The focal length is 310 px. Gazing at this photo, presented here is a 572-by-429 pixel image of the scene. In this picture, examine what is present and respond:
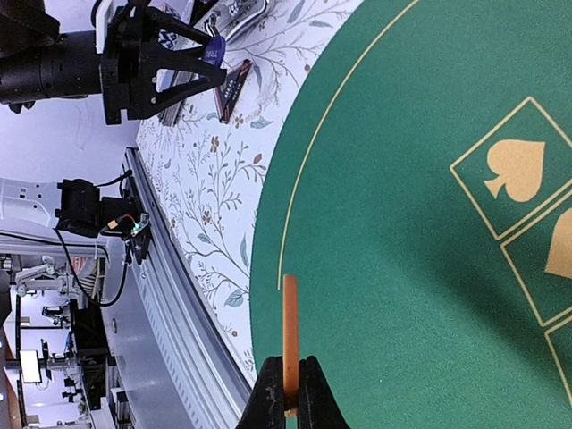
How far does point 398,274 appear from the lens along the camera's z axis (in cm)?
15.0

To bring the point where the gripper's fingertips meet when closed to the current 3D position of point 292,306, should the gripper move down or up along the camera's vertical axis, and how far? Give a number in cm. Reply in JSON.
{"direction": "up", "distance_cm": 2.3}

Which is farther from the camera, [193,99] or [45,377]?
[45,377]

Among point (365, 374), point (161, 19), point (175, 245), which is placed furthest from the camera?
point (175, 245)

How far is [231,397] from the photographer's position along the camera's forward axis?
0.26 m

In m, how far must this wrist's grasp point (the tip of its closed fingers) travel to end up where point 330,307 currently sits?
0.09

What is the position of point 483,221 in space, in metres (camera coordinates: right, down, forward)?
(0.089, 0.004, 0.120)

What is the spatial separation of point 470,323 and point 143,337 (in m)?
0.51

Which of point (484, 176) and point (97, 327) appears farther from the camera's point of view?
point (97, 327)

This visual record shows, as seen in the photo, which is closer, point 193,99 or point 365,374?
point 365,374

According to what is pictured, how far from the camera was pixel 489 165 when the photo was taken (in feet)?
0.39

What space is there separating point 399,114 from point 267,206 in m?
0.12

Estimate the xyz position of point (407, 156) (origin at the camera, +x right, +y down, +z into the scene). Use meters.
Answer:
(0.063, -0.030, 0.151)

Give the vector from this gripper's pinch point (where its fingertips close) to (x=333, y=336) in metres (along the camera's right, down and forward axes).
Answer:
(0.027, 0.024, 0.083)

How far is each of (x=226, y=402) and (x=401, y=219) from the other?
25.2 centimetres

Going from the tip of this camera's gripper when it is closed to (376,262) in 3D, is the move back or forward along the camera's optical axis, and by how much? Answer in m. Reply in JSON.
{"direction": "forward", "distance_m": 0.067}

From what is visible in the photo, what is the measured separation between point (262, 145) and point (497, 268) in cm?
19.4

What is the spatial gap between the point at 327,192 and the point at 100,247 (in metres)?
0.74

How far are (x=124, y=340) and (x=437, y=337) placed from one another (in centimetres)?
65.4

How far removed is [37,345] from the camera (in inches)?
104.57

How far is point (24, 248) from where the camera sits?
56.3cm

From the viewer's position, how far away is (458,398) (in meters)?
0.12

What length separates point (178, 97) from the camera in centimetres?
23.1

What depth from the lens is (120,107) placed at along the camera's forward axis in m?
0.20

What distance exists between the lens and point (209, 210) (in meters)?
0.30

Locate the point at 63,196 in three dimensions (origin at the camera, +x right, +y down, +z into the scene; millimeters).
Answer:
(-355, -27, 394)

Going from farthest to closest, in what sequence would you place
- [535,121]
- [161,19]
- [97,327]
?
[97,327] → [161,19] → [535,121]
